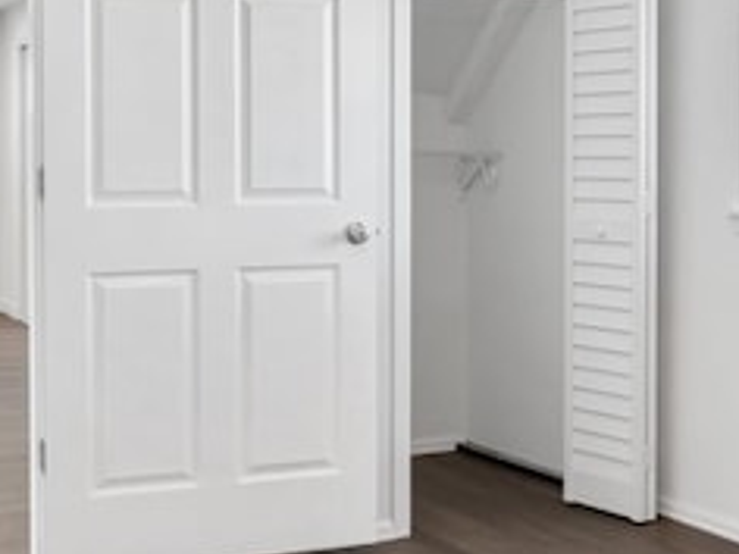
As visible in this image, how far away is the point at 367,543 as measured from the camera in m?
4.29

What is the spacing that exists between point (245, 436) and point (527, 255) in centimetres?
162

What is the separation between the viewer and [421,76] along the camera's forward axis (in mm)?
5522

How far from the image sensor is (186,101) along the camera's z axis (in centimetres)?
402

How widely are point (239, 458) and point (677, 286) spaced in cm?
143

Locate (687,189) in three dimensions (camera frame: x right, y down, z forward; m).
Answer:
(0.98, -0.27, 4.38)

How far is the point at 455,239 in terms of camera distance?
224 inches

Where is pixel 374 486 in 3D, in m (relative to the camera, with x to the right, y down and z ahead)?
(0.02, 0.61, 4.28)

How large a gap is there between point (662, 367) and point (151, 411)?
1.58 metres

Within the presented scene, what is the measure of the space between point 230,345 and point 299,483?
441 millimetres

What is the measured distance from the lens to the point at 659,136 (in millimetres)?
4468

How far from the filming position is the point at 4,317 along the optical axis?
1079 centimetres

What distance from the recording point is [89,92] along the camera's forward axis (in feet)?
12.9

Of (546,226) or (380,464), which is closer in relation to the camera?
(380,464)

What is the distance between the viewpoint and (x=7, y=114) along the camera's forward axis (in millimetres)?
11037

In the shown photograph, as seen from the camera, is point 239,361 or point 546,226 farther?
point 546,226

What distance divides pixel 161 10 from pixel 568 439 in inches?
74.0

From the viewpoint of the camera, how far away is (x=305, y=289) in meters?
4.17

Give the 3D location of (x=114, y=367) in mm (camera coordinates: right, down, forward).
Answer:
(-668, 243, 4014)

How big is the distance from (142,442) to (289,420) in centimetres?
40

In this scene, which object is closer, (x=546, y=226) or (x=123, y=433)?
(x=123, y=433)
